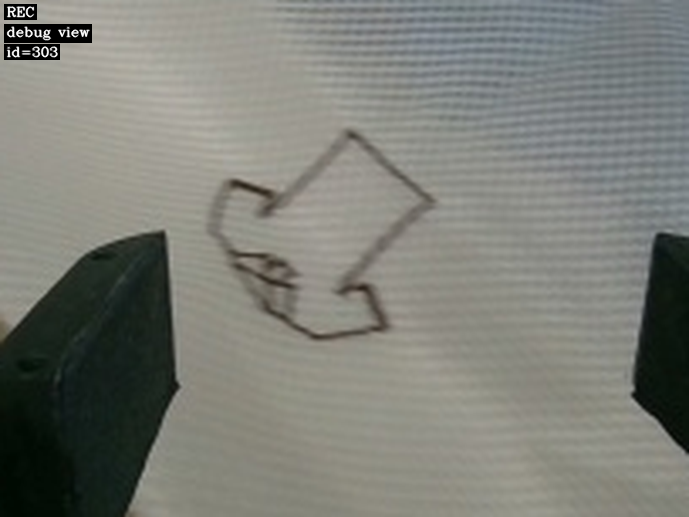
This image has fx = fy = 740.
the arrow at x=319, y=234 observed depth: 8 in
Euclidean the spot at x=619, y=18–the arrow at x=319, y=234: 5 in
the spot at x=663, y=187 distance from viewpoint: 9 in
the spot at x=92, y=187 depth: 8 in
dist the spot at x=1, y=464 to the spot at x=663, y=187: 8 in
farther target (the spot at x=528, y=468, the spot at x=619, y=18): the spot at x=619, y=18
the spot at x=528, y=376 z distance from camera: 8 in
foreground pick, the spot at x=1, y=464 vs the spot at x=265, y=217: the spot at x=1, y=464
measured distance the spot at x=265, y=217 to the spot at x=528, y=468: 4 in
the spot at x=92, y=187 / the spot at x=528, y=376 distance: 5 in
